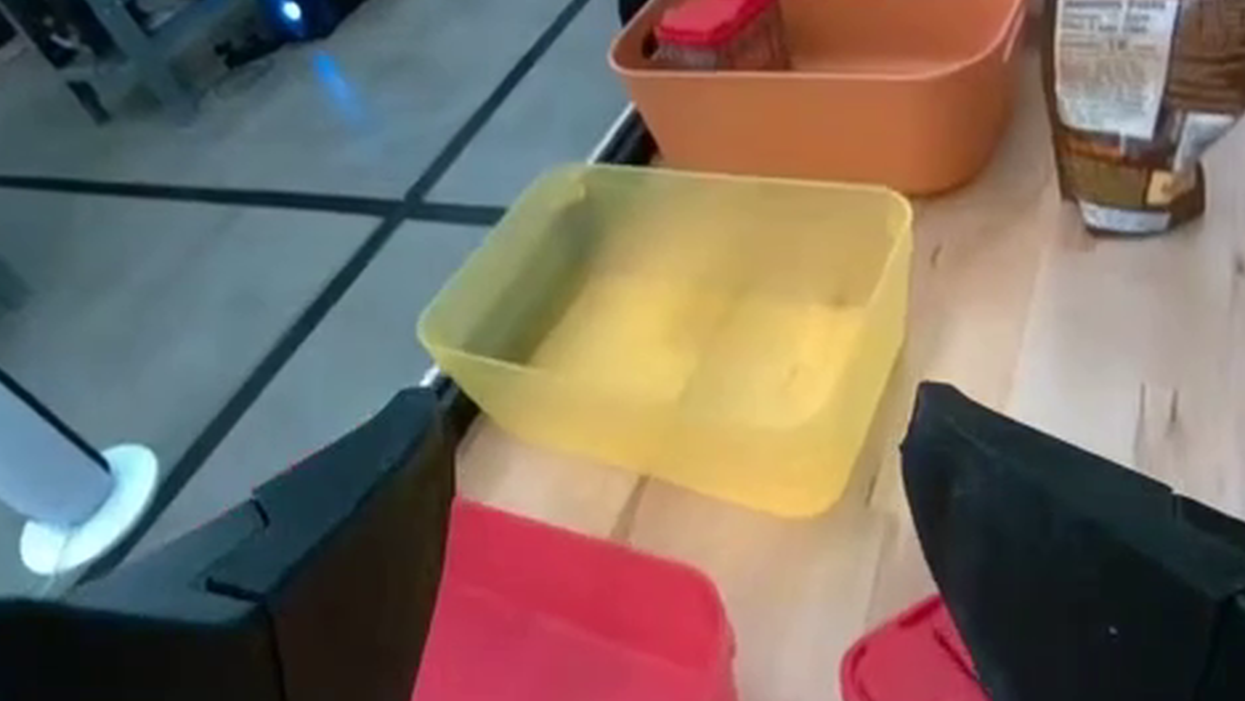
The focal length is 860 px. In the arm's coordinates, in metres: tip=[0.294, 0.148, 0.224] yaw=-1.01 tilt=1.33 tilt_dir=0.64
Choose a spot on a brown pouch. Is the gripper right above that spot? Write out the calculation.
Brown pouch: pixel (1140, 91)
Going straight down, the gripper lands: below the picture
Error right in the picture ≈ 0.184 m
Error up in the picture ≈ 0.251 m
Picture right, in the arm's axes = (cos(yaw), sin(yaw)) = (cos(-1.01), sin(-1.01)) = (0.532, -0.847)
Picture up, in the arm's axes = (-sin(yaw), cos(yaw)) = (0.847, 0.532)
Move = error right * picture right + error up * picture up = 0.184 * (0.532, -0.847) + 0.251 * (0.847, 0.532) = (0.310, -0.022) m
Goal = tip + move = (0.294, 0.148) + (0.310, -0.022) = (0.604, 0.126) m
Length of the move = sqrt(0.310^2 + (-0.022)^2) = 0.311 m
Lined up (within 0.02 m)? 0.311 >= 0.02, so no
